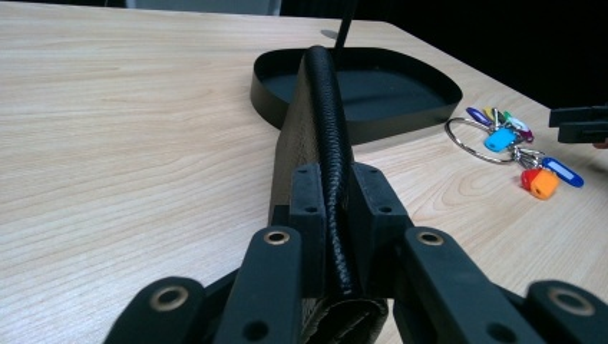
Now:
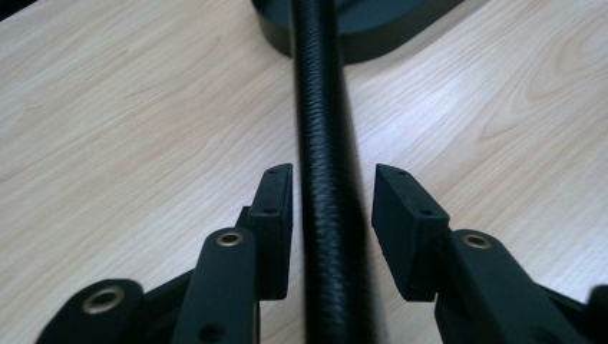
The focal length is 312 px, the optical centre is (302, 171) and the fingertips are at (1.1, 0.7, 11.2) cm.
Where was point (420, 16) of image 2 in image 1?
[376, 128]
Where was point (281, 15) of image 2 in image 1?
[277, 91]
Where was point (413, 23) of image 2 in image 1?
[370, 131]
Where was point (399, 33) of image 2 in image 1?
[360, 135]
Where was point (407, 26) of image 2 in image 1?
[367, 131]
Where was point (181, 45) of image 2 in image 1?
[174, 83]
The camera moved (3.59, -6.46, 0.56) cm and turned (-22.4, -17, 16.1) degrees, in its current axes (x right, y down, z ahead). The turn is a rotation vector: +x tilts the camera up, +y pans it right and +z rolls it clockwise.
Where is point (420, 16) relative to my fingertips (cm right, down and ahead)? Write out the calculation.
In image 1: (376, 128)
Lens distortion: small
Without the rotation = (376, 128) rotated by (22.4, 17, -16.1) degrees = (467, -69)
Disparity in y = -69 − 16 = -85 px
Pixels from centre = -69 − 171 = -240 px
Depth = (focal length × move down − pixels from centre × move ahead) ÷ disparity = (312 × (-6.46) − (-240) × 0.56) ÷ (-85) = (-2015.52 − (-134.4)) ÷ (-85) = -1881.12 ÷ (-85) = 22.1 cm
Right of the camera ≈ 8.5 cm
Down from the camera ≈ -11.1 cm
Offset = (right, down, depth) − fingertips = (8.5, -11.1, 22.1) − (1.1, 0.7, 11.2) = (7.4, -11.8, 10.9) cm
If I closed now, would that point be between the fingertips? no
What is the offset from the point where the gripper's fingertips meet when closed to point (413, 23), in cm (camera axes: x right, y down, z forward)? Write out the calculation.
In image 1: (370, 131)
Lens distortion: small
Without the rotation = (370, 131) rotated by (22.4, 17, -16.1) degrees = (459, -61)
Disparity in y = -61 − 23 = -84 px
Pixels from centre = -61 − 171 = -232 px
Depth = (focal length × move down − pixels from centre × move ahead) ÷ disparity = (312 × (-6.46) − (-232) × 0.56) ÷ (-84) = (-2015.52 − (-129.92)) ÷ (-84) = -1885.6 ÷ (-84) = 22.4 cm
Right of the camera ≈ 8.1 cm
Down from the camera ≈ -10.8 cm
Offset = (right, down, depth) − fingertips = (8.1, -10.8, 22.4) − (1.1, 0.7, 11.2) = (7.0, -11.5, 11.2) cm
If I closed now, would that point be between the fingertips? no
